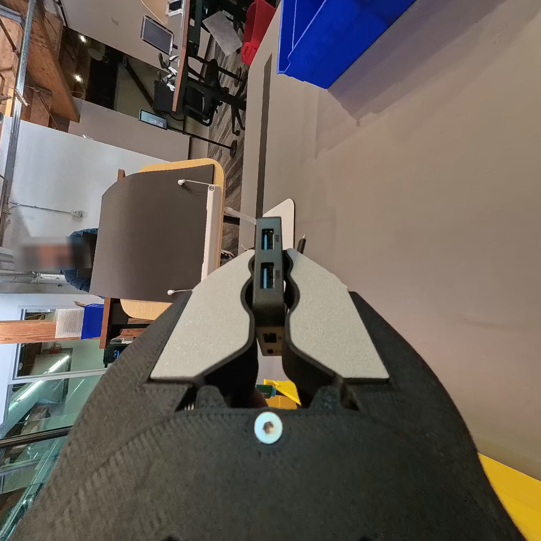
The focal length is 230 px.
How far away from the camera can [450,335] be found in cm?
22.9

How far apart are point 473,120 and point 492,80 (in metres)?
0.034

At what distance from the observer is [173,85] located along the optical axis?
7.488 feet

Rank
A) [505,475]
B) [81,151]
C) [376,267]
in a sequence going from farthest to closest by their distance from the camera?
[81,151], [376,267], [505,475]

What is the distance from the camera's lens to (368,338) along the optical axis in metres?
0.074

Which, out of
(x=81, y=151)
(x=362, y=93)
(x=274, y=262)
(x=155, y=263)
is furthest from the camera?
(x=81, y=151)

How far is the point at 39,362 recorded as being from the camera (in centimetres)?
455.8

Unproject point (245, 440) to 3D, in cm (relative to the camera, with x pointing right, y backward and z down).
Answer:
(-0.5, -4.7, 3.5)

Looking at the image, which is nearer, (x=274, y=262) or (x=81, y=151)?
(x=274, y=262)

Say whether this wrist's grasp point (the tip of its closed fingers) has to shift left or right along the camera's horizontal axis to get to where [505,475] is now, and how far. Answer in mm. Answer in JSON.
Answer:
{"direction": "right", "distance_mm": 182}

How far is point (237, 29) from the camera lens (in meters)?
3.162

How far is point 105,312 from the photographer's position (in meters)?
1.455

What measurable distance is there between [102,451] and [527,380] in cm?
27.9

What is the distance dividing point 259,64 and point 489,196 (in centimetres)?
85.2

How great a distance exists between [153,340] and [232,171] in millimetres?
3527

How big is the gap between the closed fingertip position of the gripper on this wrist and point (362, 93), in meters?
0.367

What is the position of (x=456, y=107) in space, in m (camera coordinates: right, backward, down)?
(0.195, -0.239, -0.171)

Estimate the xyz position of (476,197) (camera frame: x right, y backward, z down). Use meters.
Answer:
(0.199, -0.218, -0.071)

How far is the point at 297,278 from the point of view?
101mm

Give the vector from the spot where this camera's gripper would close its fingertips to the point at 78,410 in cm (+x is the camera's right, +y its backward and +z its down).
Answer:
(-365.0, -417.8, 267.3)

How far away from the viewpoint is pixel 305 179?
18.55 inches

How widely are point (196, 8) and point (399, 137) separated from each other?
2.745m

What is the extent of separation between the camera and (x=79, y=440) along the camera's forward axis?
5.0cm

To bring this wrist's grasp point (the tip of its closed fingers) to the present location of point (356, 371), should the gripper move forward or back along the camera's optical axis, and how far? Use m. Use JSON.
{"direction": "back", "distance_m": 0.079}

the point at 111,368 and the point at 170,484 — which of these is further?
the point at 111,368

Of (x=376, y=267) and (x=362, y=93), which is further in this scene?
(x=362, y=93)

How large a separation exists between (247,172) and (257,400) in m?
0.787
